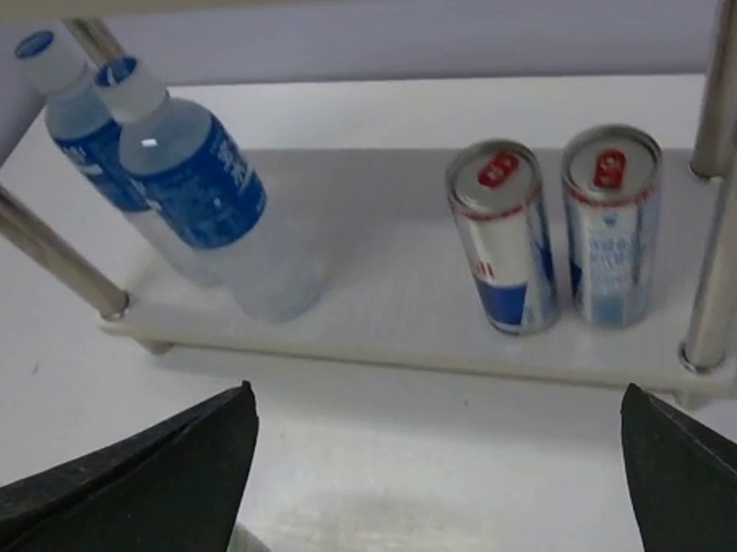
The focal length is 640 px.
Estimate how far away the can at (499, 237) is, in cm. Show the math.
Actual size ≈ 4.9 cm
Opposite edges: (462, 243), (547, 231)
Size in pixels = √((547 − 462)² + (243 − 231)²) = 86 px
Depth = focal length × actual size / size in pixels = 640 × 4.9 / 86 = 36.5 cm
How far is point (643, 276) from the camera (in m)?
0.387
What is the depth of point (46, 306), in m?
0.641
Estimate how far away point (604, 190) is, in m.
0.322
